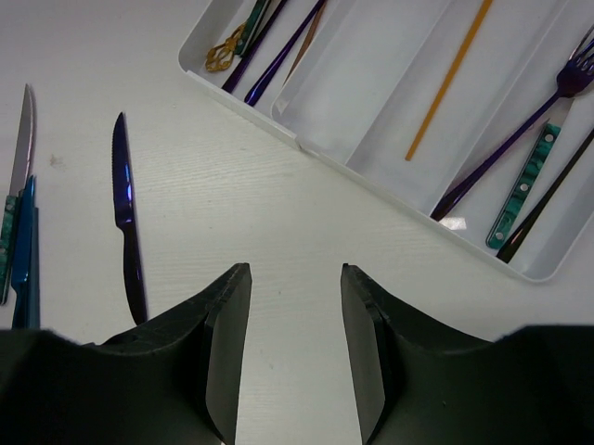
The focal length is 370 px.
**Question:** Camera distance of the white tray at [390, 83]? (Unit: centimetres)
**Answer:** 33.2

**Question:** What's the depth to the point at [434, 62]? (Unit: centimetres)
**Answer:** 32.8

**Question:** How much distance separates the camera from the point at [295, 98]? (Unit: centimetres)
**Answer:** 34.1

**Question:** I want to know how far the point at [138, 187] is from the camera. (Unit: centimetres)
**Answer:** 36.3

